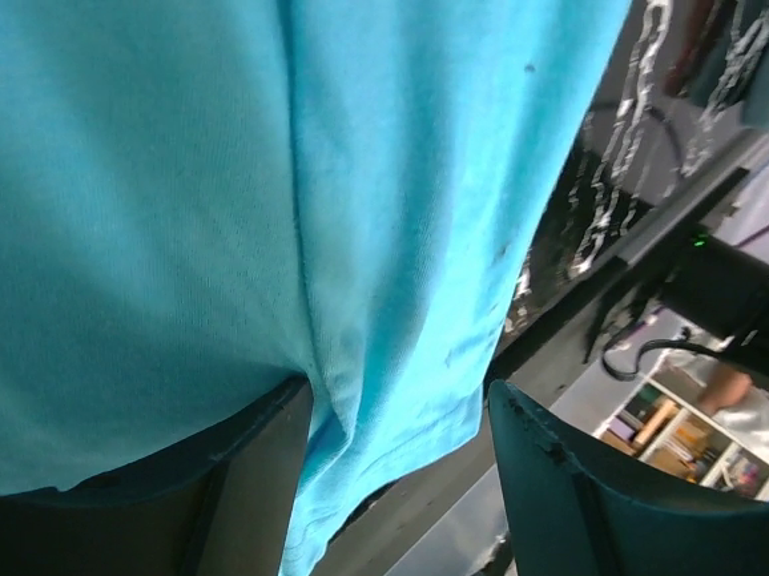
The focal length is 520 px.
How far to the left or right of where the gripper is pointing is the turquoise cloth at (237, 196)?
Left by 29 millimeters.
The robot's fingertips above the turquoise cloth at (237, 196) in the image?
No.
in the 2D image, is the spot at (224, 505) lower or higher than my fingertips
Lower.
